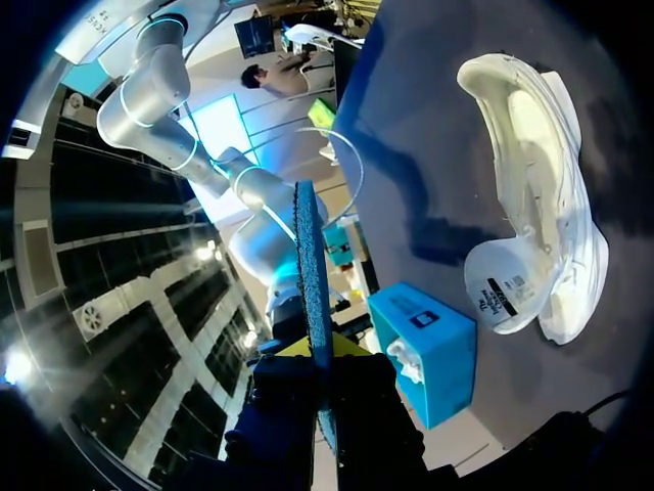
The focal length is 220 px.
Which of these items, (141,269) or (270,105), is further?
(141,269)

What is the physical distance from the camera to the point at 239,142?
155.0cm

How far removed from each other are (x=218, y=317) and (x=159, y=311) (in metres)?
2.229

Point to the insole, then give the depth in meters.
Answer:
[312,266], 0.073 meters

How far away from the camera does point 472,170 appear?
0.248 metres

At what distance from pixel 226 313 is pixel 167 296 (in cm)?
243.2

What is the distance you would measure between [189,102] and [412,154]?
263.2 centimetres

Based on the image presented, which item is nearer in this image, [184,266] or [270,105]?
[270,105]

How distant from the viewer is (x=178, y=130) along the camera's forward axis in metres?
0.340

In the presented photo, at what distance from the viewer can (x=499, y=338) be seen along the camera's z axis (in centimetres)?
27.1

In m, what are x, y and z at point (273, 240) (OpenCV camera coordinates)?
(-0.083, -0.016, 0.340)

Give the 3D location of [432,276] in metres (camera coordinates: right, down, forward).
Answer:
(0.264, 0.064, 0.482)

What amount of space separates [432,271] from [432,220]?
0.136m

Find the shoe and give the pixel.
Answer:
(531, 195)

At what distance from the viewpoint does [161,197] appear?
14.787ft

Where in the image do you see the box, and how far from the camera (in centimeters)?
(424, 349), 34.0 centimeters

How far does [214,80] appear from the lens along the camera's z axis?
1.663 m

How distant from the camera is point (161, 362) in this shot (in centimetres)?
294.2

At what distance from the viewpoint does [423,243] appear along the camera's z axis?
480 millimetres

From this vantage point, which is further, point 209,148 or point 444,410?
point 209,148
